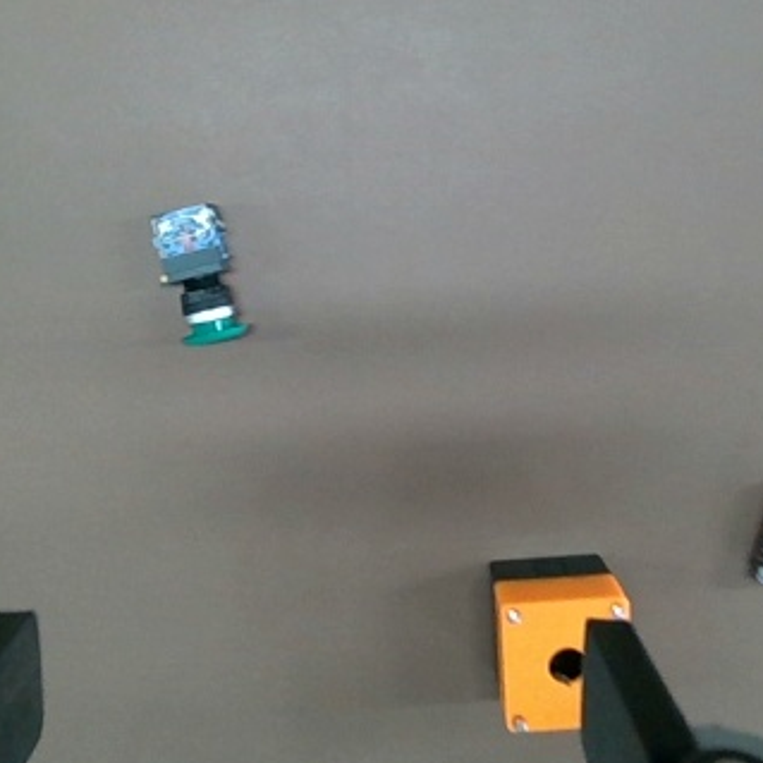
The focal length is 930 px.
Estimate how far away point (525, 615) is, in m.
0.521
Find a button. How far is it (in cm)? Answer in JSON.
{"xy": [194, 276], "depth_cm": 52.3}
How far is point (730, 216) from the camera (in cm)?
55.1
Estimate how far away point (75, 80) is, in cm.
54.0
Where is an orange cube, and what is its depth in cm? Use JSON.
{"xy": [551, 644], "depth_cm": 52.3}
